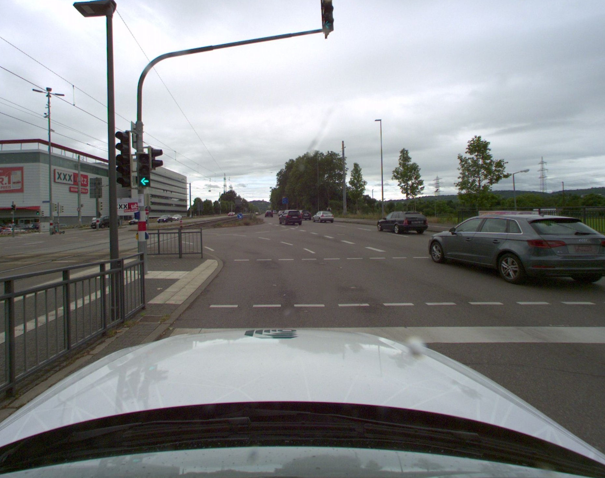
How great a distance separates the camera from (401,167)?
36611 mm

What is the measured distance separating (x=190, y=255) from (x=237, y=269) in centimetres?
271

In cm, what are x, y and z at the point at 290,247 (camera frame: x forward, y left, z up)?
(1346, 56, -36)

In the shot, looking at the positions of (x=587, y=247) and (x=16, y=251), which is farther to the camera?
(x=16, y=251)

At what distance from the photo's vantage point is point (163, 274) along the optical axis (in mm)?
7663

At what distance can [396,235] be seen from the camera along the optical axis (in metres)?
19.8

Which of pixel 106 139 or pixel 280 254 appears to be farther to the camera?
pixel 280 254

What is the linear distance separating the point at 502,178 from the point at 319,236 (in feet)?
53.9

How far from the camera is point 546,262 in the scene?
6.43m

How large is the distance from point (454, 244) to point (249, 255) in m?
6.35

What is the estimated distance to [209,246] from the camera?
46.7ft

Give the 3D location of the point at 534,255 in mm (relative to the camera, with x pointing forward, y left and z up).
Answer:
(6579, -4315, -266)

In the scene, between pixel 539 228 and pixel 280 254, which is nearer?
pixel 539 228

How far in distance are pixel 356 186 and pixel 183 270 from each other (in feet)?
136

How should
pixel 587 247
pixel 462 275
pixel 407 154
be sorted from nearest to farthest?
pixel 587 247
pixel 462 275
pixel 407 154

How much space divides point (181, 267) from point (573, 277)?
8501 mm

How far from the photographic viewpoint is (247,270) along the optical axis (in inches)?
336

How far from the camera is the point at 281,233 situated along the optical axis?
22.1m

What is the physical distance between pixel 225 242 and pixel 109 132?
469 inches

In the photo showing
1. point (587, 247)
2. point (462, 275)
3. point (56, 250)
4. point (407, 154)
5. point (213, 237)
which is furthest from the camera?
point (407, 154)

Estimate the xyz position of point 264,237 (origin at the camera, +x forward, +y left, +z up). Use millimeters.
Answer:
(18913, 2396, 114)

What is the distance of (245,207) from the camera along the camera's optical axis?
32.7 m

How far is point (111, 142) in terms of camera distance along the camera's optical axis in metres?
4.26
